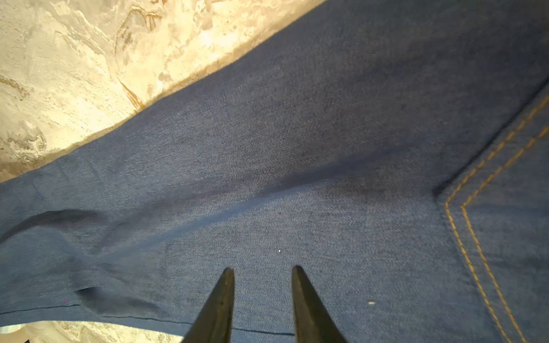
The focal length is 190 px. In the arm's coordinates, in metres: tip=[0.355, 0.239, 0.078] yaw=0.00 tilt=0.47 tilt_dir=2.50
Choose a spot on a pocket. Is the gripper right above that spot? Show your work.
Pocket: pixel (473, 203)
Where the gripper would land: (286, 225)
Gap right in the picture ~ 0.099 m
Gap up in the picture ~ 0.032 m
Picture right, in the arm's axes = (cos(yaw), sin(yaw)) = (cos(0.00), sin(0.00)) = (1.000, 0.000)
Picture up, in the arm's axes = (-sin(yaw), cos(yaw)) = (0.000, 1.000)
Move = gap right * picture right + gap up * picture up = 0.099 * (1.000, 0.000) + 0.032 * (0.000, 1.000) = (0.099, 0.032) m
New position = tip + move = (0.355, 0.239) + (0.099, 0.032) = (0.454, 0.271) m
Distance to move = sqrt(0.099**2 + 0.032**2) = 0.104 m
Lined up (within 0.02 m)? 0.104 >= 0.02, so no
